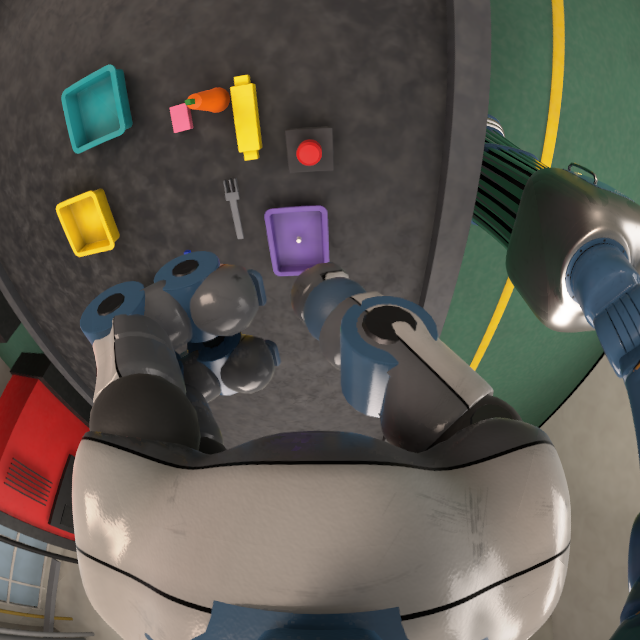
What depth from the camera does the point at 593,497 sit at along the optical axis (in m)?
2.10

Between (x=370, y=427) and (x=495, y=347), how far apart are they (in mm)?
1597

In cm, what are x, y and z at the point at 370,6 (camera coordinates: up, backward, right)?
(58.1, -30.5, 9.4)

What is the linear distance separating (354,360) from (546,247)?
0.63 m

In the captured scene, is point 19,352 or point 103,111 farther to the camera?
point 19,352

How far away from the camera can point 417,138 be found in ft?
1.62

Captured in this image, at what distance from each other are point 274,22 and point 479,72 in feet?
1.30

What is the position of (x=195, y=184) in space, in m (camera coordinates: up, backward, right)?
(0.304, -0.562, -0.279)

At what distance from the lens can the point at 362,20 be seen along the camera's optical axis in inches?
12.93

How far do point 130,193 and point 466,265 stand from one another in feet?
5.87

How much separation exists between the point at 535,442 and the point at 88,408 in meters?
4.29

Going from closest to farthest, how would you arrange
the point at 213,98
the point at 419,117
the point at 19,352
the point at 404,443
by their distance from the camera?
the point at 404,443, the point at 213,98, the point at 419,117, the point at 19,352

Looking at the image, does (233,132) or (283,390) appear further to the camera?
(283,390)

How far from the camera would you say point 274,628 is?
17mm

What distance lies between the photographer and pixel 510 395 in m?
2.80

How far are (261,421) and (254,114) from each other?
1207 mm

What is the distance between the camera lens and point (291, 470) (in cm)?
3.2

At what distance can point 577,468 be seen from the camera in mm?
2578

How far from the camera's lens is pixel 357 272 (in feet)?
2.39

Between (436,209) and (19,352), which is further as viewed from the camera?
(19,352)

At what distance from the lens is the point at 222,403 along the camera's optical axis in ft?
3.86

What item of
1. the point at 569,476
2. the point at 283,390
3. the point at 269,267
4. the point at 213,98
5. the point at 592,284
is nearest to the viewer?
the point at 592,284

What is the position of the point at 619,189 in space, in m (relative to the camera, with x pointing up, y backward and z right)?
(0.940, -1.125, 2.157)
